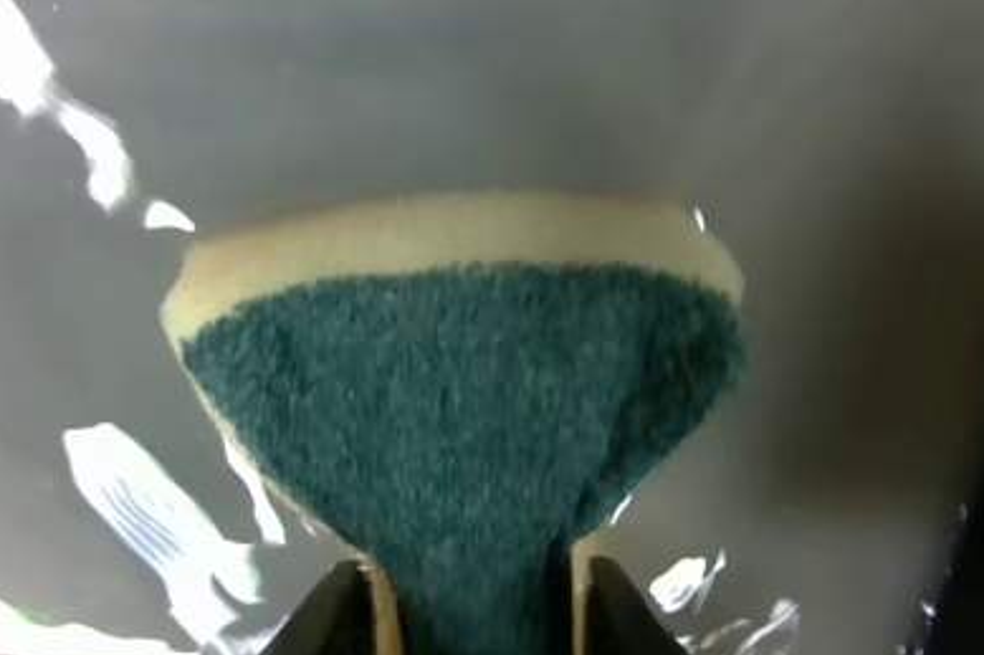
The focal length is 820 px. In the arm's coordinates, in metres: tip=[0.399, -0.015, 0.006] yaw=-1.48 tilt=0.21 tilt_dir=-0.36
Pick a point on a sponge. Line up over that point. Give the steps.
Sponge: at (423, 433)
Where the gripper would land: (470, 603)
Error right in the picture: about -0.006 m
Error up in the picture: about 0.024 m
Picture right, in the arm's axes = (cos(yaw), sin(yaw)) = (cos(-1.48), sin(-1.48)) = (0.091, -0.996)
Picture up, in the arm's axes = (-sin(yaw), cos(yaw)) = (0.996, 0.091)
Move = error right * picture right + error up * picture up = -0.006 * (0.091, -0.996) + 0.024 * (0.996, 0.091) = (0.023, 0.008) m
Goal = tip + move = (0.399, -0.015) + (0.023, 0.008) = (0.422, -0.007) m
Distance to move = sqrt(0.023^2 + 0.008^2) = 0.024 m
Already lined up (within 0.02 m)? 0.024 >= 0.02, so no
